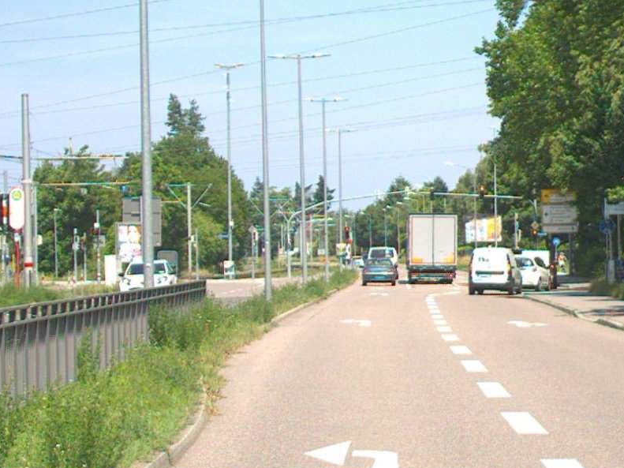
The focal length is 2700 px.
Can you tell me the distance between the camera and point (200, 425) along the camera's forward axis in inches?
828

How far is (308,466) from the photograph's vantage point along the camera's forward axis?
1875cm

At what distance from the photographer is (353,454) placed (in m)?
19.9

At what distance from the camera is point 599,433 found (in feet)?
72.7

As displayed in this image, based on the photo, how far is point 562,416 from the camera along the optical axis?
24745 mm

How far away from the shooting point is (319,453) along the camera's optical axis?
2006cm

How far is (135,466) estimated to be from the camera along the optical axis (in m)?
16.0

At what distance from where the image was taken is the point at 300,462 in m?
19.3

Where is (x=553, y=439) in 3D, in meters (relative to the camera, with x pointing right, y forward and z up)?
(1.92, 21.45, -1.63)

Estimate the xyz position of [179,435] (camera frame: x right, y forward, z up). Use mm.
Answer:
(-950, 19353, -1429)

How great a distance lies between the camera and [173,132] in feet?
137
